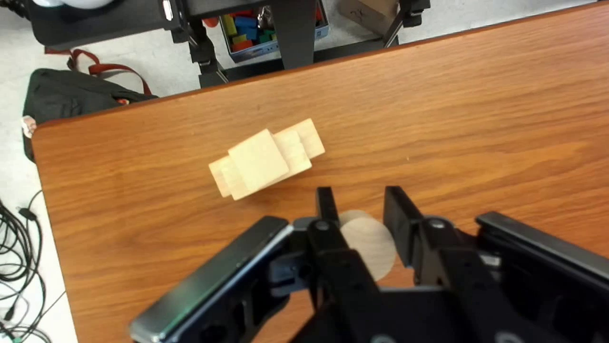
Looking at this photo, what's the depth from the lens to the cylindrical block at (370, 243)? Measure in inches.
about 6 in

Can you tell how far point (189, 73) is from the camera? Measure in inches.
about 43 in

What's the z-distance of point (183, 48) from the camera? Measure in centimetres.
about 110 cm

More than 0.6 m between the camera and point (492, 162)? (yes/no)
no

